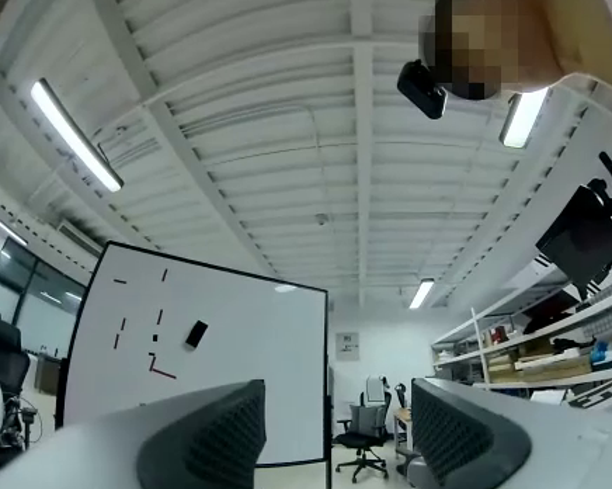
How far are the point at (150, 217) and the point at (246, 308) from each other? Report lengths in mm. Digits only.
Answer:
2597
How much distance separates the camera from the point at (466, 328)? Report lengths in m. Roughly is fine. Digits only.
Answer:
2.43
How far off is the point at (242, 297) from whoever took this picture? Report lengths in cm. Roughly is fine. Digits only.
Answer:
102
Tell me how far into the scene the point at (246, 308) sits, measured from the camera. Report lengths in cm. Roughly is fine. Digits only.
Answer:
100
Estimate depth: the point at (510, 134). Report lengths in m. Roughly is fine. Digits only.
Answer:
0.94
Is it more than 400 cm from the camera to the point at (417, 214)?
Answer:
No.
